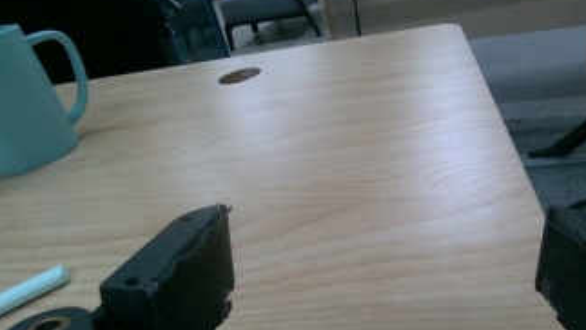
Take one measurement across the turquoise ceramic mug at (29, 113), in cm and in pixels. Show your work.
Real size ≈ 11.2 cm
Edges: (29, 35), (29, 171)
Apparent size = 171 - 35 = 136 px
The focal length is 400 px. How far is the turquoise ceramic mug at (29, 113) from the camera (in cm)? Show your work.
Distance from the camera = focal length * real size / apparent size = 400 * 11.2 / 136 = 32.9 cm
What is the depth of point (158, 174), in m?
0.285
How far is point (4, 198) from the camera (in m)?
0.299
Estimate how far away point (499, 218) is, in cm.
18.8
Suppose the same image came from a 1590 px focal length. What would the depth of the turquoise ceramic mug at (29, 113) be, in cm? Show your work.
Distance from the camera = focal length * real size / apparent size = 1590 * 11.2 / 136 = 130.9 cm
